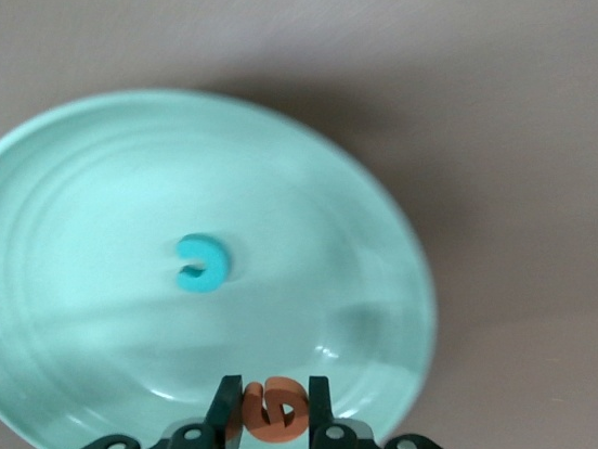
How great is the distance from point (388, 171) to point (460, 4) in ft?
0.205

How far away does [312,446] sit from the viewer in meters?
0.111

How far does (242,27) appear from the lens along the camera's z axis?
0.150 meters

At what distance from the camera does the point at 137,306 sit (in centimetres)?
18.6

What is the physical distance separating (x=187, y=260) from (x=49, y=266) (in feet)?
0.194

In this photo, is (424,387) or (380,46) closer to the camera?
(380,46)

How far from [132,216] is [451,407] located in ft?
0.601

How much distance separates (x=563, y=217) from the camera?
17.6 centimetres

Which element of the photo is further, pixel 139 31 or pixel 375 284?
pixel 375 284

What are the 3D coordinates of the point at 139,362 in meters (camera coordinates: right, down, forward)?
(-0.076, 0.066, 0.197)

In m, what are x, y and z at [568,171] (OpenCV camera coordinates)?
(0.109, -0.021, 0.169)

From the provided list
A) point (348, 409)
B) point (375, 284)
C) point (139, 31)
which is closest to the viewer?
point (139, 31)

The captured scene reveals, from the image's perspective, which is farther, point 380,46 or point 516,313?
point 516,313

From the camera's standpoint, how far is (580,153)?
0.544 ft

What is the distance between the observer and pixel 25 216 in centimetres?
16.4

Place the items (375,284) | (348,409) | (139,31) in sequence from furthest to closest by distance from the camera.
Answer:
(348,409)
(375,284)
(139,31)

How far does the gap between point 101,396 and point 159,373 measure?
3.2 cm

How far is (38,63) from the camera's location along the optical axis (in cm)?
15.4

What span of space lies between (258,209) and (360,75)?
64 mm

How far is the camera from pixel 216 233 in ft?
0.568

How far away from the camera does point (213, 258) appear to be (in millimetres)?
174

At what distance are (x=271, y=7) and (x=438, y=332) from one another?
0.511ft

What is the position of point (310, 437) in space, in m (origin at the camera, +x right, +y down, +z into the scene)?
(0.003, 0.062, 0.120)
